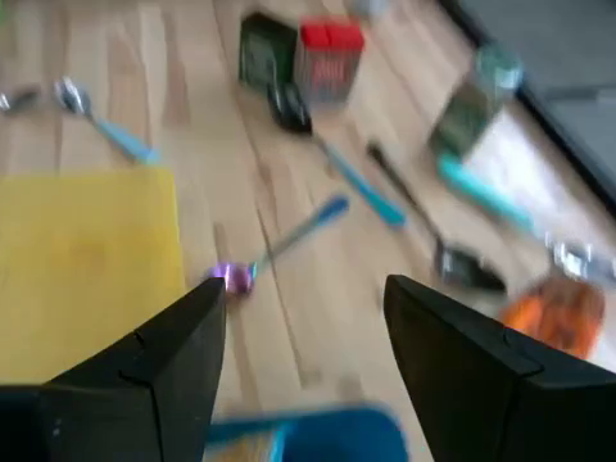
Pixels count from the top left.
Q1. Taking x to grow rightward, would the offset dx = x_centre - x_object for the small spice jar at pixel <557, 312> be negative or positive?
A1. Negative.

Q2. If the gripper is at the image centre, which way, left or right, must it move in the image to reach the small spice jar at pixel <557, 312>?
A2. Right.

